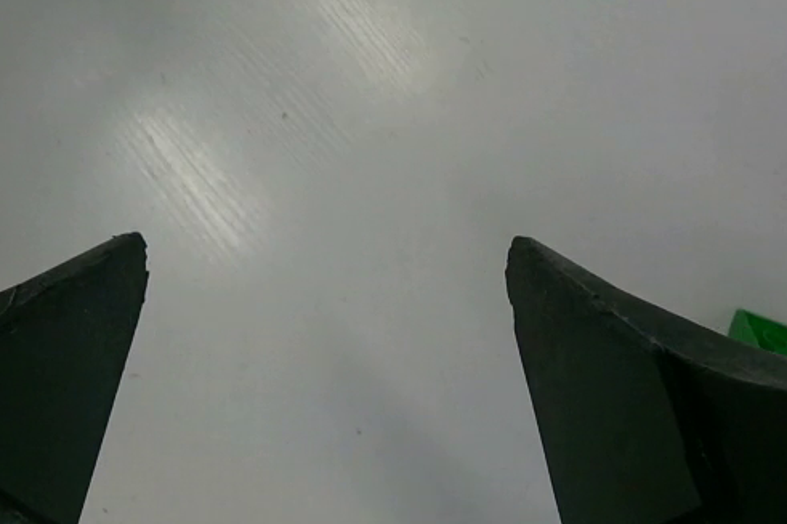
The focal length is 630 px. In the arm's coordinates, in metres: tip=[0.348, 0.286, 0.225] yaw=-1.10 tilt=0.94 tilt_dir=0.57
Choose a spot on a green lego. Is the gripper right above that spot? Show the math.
Green lego: pixel (776, 337)
Spot straight below the gripper: (390, 224)
Error right in the image ~ 0.196 m
Error up in the image ~ -0.056 m
Image right, in the arm's axes = (cos(yaw), sin(yaw)) = (cos(-1.10), sin(-1.10)) = (0.454, -0.891)
Image up, in the arm's axes = (-sin(yaw), cos(yaw)) = (0.891, 0.454)
Move = error right * image right + error up * image up = 0.196 * (0.454, -0.891) + (-0.056) * (0.891, 0.454) = (0.039, -0.200) m
Goal = tip + move = (0.348, 0.286) + (0.039, -0.200) = (0.387, 0.086) m
Length of the move = sqrt(0.039**2 + (-0.200)**2) = 0.204 m
Lined up (within 0.02 m)? 0.204 >= 0.02, so no
